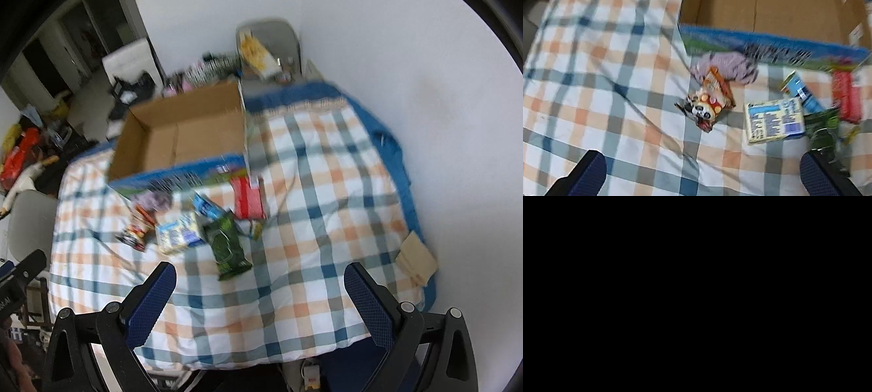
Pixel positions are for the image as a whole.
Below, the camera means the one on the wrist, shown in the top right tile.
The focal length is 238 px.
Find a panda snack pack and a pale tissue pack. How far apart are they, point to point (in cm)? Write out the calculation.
Panda snack pack: pixel (706, 108), depth: about 36.4 cm
Pale tissue pack: pixel (774, 121), depth: about 34.8 cm
Difference in the image plane: about 10.5 cm
Depth difference = 36.4 - 34.8 = 1.6 cm
Total distance = sqrt(difference in the image plane^2 + depth difference^2) = sqrt(10.5^2 + 1.6^2) = 10.6 cm
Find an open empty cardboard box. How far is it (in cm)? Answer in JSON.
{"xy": [772, 2], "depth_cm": 48.4}
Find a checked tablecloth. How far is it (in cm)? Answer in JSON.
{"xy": [631, 114], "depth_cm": 39.9}
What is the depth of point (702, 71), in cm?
40.6
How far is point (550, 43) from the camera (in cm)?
48.4
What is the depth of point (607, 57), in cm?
45.8
